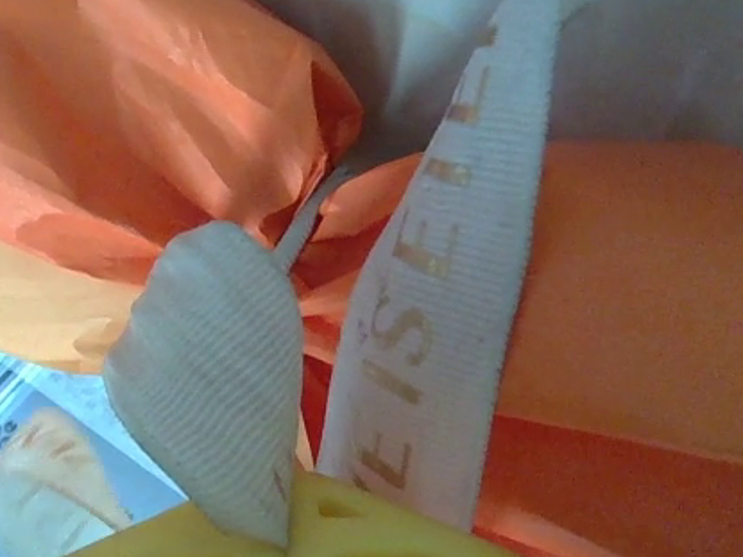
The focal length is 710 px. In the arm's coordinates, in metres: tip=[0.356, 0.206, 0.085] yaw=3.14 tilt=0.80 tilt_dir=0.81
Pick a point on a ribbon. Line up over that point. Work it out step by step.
Ribbon: at (455, 271)
Going straight down, the gripper lands at: (357, 393)
Gap right in the picture ≈ 0.005 m
Gap up in the picture ≈ 0.020 m
Picture right, in the arm's axes = (cos(yaw), sin(yaw)) = (cos(3.14), sin(3.14)) = (-1.000, 0.002)
Picture up, in the arm's axes = (-sin(yaw), cos(yaw)) = (-0.002, -1.000)
Move = gap right × picture right + gap up × picture up = 0.005 × (-1.000, 0.002) + 0.020 × (-0.002, -1.000) = (-0.005, -0.020) m
Goal = tip + move = (0.356, 0.206) + (-0.005, -0.020) = (0.351, 0.186) m
Length of the move = √((-0.005)² + (-0.020)²) = 0.021 m
Lined up before moving (within 0.02 m)? 0.021 ≥ 0.02, so no
